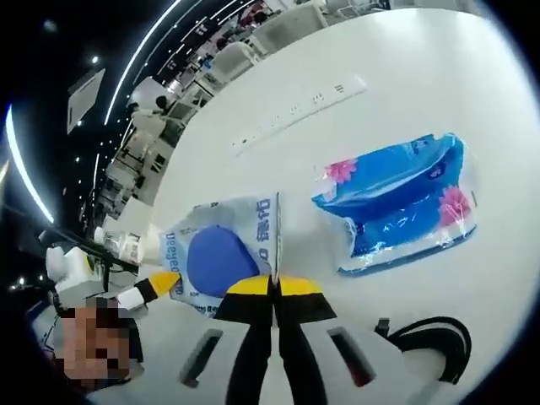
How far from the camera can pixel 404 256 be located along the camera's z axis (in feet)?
0.341

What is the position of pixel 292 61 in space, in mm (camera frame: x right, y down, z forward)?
(56, -410, 411)

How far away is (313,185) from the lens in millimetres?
193

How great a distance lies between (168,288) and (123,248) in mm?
170

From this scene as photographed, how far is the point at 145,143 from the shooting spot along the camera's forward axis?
13.051ft

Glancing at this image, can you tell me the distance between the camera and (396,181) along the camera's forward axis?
100mm

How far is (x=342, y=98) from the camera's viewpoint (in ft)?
0.732

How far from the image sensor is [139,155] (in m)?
4.170

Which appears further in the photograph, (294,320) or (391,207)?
(391,207)

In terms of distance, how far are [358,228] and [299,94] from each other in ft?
0.910

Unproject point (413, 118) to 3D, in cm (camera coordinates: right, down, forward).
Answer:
(16.2, -9.3, 14.2)

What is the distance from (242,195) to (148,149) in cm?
542.9

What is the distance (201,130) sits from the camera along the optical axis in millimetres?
574

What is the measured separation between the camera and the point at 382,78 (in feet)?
0.627

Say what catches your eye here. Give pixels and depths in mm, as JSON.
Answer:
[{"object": "long white power strip", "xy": [299, 113], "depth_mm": 265}]

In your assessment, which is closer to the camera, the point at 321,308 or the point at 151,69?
the point at 321,308

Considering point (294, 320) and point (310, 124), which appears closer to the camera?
point (294, 320)

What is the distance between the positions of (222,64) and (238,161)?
2.261 m
